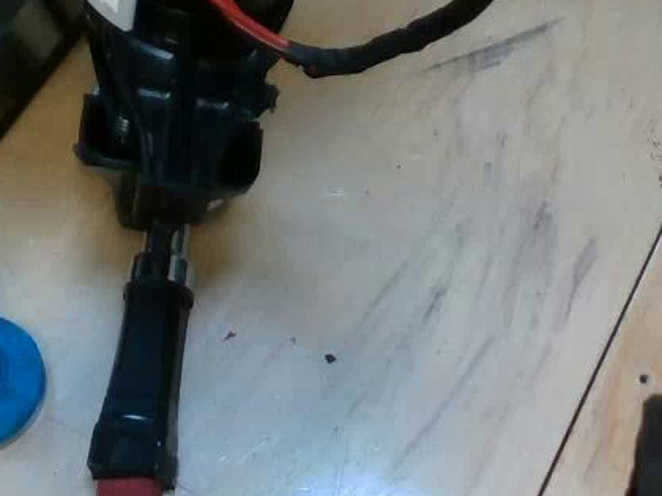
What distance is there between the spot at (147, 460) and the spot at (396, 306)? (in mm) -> 113 mm
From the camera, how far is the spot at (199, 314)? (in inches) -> 14.2 in
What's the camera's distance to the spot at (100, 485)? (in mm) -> 322 mm
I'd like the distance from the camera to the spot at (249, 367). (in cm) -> 35.4 cm
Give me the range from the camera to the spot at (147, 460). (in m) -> 0.314 m
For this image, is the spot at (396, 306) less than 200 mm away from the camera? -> No
